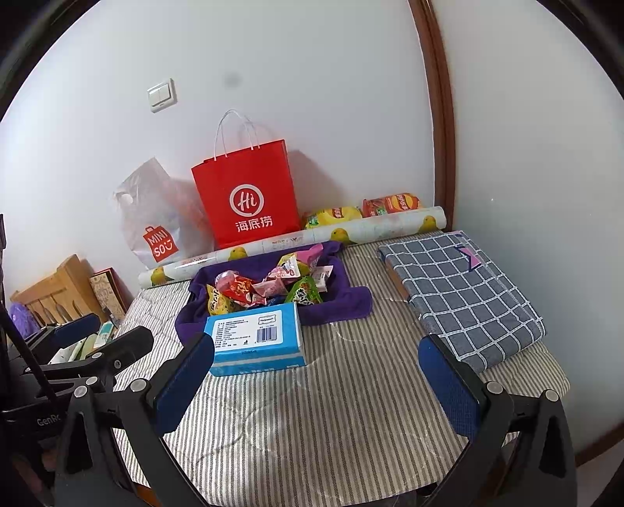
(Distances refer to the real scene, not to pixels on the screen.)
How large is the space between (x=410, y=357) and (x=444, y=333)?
6.2 cm

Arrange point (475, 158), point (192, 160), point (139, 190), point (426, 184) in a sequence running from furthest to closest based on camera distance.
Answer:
point (426, 184)
point (192, 160)
point (475, 158)
point (139, 190)

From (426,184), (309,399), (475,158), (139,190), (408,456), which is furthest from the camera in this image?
(426,184)

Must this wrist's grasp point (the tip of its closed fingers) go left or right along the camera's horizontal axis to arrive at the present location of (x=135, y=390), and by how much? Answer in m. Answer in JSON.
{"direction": "left", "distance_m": 0.065}

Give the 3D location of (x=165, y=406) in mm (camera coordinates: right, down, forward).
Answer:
(-52, 49, 60)

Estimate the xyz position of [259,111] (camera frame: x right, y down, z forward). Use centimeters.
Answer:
(-15.5, -41.9, 54.3)

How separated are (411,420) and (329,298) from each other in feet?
0.85

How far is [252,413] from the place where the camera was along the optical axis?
284 millimetres

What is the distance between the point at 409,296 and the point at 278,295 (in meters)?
0.25

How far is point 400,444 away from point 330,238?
451 millimetres

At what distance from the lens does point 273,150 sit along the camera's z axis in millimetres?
493

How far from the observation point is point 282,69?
483mm

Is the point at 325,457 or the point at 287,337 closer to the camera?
the point at 325,457

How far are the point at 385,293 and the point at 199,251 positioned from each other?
0.48 metres

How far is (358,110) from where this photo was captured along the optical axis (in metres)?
0.57

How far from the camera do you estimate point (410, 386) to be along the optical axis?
285 millimetres

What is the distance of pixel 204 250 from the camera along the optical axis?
23.92 inches

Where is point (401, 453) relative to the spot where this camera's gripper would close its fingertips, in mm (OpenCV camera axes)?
(101, 189, 80)

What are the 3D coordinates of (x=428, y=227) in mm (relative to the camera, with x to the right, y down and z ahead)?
(296, -102, 584)

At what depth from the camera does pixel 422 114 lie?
0.58 m

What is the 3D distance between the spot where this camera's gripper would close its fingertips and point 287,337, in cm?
20.8

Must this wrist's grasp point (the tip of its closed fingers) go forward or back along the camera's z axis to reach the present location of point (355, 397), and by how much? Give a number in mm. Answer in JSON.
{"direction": "forward", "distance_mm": 159}

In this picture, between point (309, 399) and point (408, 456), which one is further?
point (309, 399)

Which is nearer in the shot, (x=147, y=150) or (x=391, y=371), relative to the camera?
(x=391, y=371)

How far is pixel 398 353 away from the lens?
1.100 feet

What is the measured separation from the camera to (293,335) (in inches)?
12.78

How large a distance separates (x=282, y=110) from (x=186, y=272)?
50.5cm
